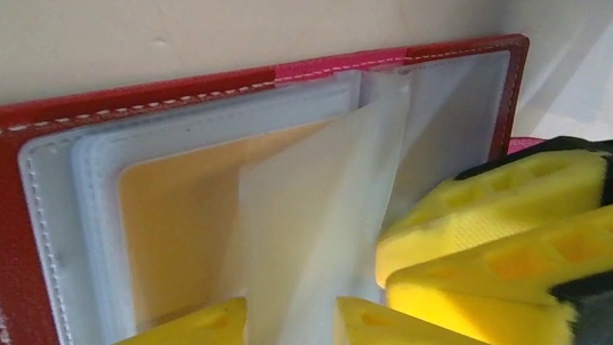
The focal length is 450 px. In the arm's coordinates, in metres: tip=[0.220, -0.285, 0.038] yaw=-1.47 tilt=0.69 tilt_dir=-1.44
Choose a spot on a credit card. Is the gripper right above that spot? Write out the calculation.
Credit card: pixel (178, 234)
Where the gripper would land: (251, 280)
Gap right in the image: about -0.016 m
Gap up in the image: about 0.021 m
Image right, in the arm's axes = (cos(yaw), sin(yaw)) = (cos(-1.47), sin(-1.47)) = (0.101, -0.995)
Image up, in the arm's axes = (-sin(yaw), cos(yaw)) = (0.995, 0.101)
Move = gap right * image right + gap up * image up = -0.016 * (0.101, -0.995) + 0.021 * (0.995, 0.101) = (0.019, 0.018) m
Target = tip + move = (0.220, -0.285) + (0.019, 0.018) = (0.239, -0.267) m
Length of the move = sqrt(0.019^2 + 0.018^2) = 0.026 m
Lined up (within 0.02 m)? 0.026 >= 0.02, so no
